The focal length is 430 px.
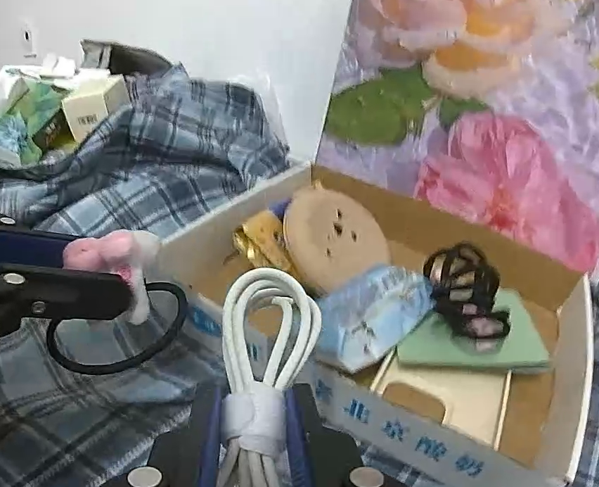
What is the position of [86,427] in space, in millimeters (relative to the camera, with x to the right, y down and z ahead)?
(-99, 86, 173)

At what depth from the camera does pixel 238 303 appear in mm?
134

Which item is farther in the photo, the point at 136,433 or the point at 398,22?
the point at 398,22

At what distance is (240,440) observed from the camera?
0.339ft

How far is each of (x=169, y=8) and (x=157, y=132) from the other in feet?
0.969

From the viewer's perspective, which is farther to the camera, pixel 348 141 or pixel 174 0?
pixel 174 0

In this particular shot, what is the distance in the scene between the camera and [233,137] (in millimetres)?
406

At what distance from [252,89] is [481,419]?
1.334 feet

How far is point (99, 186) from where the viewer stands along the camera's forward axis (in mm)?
375

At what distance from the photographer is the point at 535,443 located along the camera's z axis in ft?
0.613

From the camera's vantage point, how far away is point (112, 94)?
43.5cm

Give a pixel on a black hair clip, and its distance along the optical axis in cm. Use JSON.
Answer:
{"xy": [463, 290], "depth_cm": 23.0}

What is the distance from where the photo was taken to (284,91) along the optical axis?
0.511 m

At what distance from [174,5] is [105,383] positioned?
1.850ft

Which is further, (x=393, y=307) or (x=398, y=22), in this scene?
(x=398, y=22)

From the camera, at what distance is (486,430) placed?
0.193 meters

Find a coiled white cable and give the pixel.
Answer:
(259, 378)

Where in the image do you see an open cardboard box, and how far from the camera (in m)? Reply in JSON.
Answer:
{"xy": [569, 378], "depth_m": 0.203}

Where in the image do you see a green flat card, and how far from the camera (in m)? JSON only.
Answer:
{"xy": [474, 346], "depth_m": 0.221}

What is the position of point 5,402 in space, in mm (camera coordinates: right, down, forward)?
(-136, 72, 158)

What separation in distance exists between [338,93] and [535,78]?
19.2cm
